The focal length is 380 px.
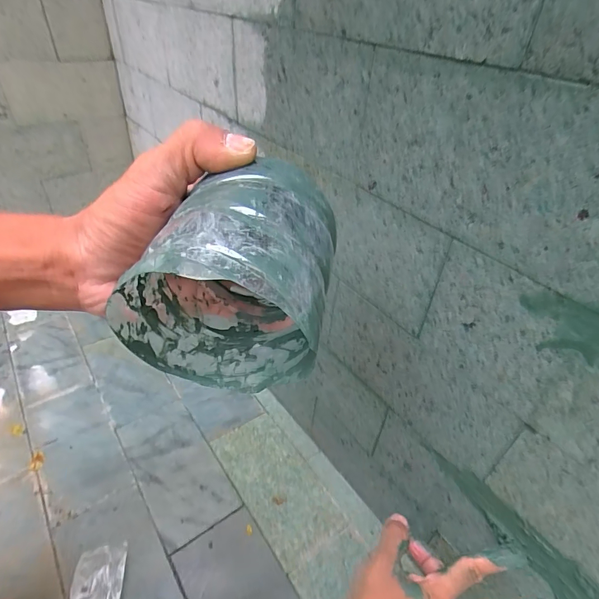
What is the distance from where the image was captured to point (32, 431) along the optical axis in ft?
1.837

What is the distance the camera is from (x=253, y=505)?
498 millimetres

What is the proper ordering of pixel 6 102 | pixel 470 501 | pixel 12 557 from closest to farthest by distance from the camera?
pixel 470 501 < pixel 12 557 < pixel 6 102

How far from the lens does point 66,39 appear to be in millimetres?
685

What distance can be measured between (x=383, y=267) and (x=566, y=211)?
147 mm

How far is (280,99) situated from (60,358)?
0.570 metres

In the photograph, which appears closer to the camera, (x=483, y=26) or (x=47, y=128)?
(x=483, y=26)

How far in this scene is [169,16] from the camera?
0.496 metres

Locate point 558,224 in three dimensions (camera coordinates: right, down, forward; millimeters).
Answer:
(142, -41, 210)

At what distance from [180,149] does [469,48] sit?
0.560ft

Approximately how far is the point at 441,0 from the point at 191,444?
1.843ft

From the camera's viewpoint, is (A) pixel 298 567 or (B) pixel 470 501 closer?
(B) pixel 470 501

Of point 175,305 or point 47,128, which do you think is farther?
point 47,128

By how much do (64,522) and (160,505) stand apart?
0.112 metres

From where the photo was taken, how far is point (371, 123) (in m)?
0.285

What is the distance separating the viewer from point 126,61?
0.721 m

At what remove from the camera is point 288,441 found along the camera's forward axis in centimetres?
57.6

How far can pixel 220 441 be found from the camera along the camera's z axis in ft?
1.865

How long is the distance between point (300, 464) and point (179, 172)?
1.559ft

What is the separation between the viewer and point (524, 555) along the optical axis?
1.016ft

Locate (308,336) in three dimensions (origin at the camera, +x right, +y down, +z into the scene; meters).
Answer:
(0.003, 0.014, 0.148)

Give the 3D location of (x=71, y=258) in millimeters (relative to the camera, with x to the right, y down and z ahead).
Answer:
(-113, -20, 190)

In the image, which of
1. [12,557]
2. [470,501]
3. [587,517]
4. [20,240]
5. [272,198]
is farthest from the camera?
[12,557]
